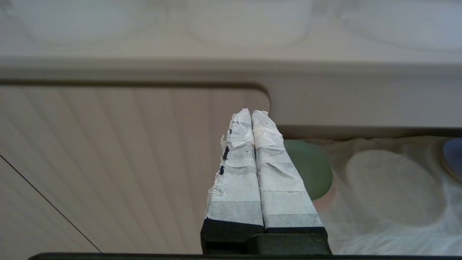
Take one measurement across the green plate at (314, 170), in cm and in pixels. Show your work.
Physical size ≈ 16.2 cm
Edges: (299, 140), (326, 193)
Size in the image = √((326 − 299)² + (193 − 140)²) = 59 px
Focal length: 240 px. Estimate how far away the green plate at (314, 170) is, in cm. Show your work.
Distance from the camera = focal length × physical size / size in the image = 240 × 16.2 / 59 = 65.9 cm
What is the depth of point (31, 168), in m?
0.34
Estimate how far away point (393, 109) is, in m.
0.28
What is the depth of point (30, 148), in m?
0.31
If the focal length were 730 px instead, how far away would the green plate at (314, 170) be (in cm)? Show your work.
Distance from the camera = focal length × physical size / size in the image = 730 × 16.2 / 59 = 200.4 cm
